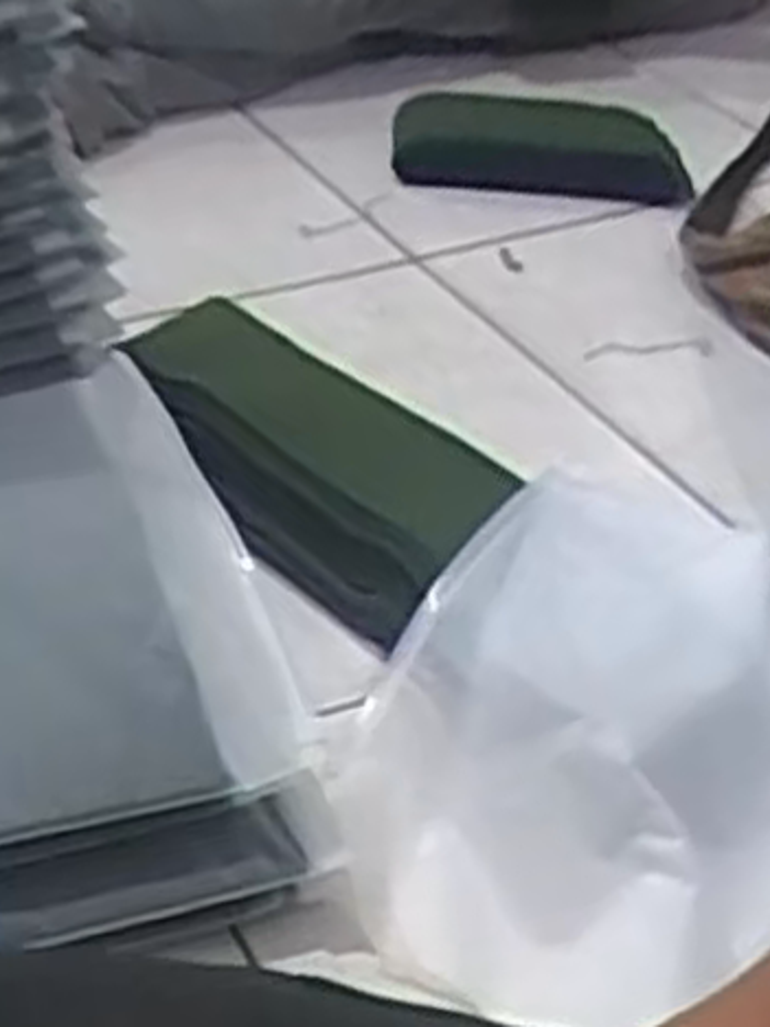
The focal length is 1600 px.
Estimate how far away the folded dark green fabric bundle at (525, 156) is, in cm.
135.9
